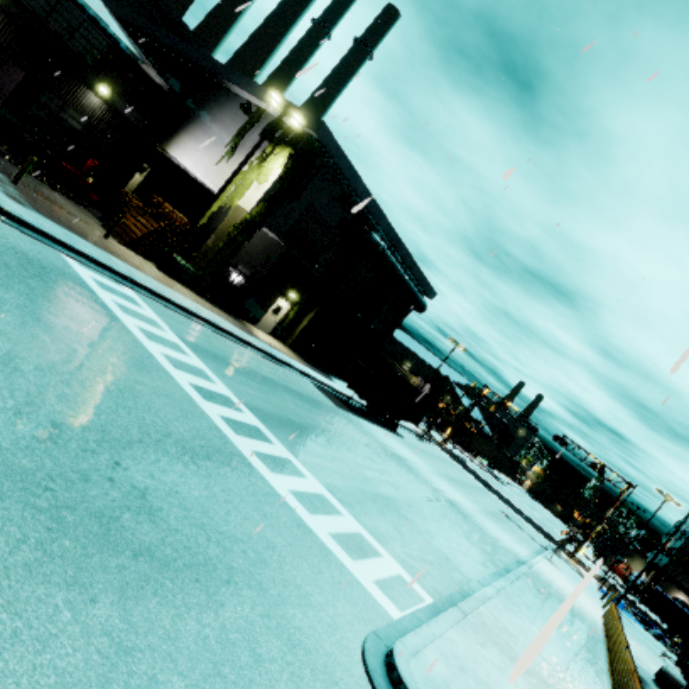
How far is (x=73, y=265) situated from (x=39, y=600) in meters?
13.9

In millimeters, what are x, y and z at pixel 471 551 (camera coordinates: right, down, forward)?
(5064, 8183, 20740)

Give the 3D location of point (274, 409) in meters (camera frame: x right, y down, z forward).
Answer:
(-2.35, 2.27, 18.67)

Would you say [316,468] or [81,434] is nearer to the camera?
[81,434]

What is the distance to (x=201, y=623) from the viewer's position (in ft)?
20.4

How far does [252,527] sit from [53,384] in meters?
4.02

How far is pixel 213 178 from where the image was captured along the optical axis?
30205 mm

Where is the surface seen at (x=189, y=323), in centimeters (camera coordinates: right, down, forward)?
(-602, -78, 2181)

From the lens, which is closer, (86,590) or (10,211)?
(86,590)

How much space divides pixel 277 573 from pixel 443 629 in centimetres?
404

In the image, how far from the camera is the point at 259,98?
29.1m

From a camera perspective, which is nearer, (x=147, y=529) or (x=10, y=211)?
(x=147, y=529)

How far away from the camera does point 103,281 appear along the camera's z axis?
59.0 ft

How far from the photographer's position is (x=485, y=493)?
48418mm

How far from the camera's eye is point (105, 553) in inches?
245

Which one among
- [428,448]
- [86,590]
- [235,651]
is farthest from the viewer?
[428,448]

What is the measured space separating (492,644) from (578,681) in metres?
4.31

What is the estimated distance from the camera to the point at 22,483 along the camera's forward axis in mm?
6354

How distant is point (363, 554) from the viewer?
12.0 metres

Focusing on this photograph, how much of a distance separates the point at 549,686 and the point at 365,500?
6.75 meters

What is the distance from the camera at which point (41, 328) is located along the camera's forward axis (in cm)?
1085

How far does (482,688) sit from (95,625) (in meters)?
7.08

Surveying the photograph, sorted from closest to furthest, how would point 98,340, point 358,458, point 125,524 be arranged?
point 125,524 < point 98,340 < point 358,458
